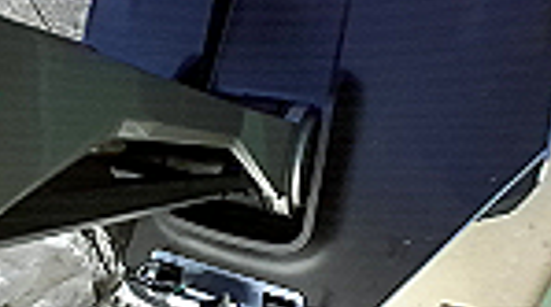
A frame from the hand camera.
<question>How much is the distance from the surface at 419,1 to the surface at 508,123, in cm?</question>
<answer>A straight line from the surface at 419,1 to the surface at 508,123 would be 16.2 cm long.</answer>
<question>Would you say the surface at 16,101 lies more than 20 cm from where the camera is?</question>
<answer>no</answer>
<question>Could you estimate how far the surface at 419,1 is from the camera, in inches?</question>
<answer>In this image, the depth of the surface at 419,1 is roughly 14.5 in.</answer>
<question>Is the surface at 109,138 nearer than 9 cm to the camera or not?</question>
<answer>no</answer>
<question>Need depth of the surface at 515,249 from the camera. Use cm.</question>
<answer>The surface at 515,249 has a depth from the camera of 56.9 cm.</answer>
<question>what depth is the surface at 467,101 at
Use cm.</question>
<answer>From the viewpoint of this photo, the surface at 467,101 is 33.9 cm away.</answer>
